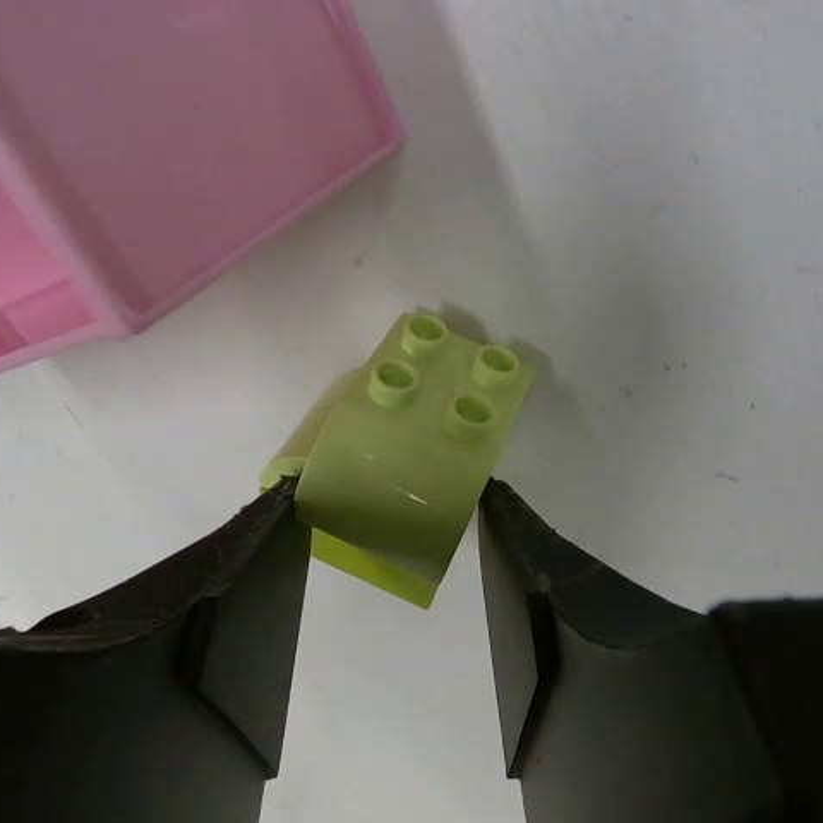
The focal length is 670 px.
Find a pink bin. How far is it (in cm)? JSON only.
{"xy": [76, 158], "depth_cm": 7.2}
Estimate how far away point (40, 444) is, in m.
0.262
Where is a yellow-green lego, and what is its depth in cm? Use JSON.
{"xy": [396, 450], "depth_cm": 12.2}
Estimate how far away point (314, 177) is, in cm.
10.6
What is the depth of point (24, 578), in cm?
36.4
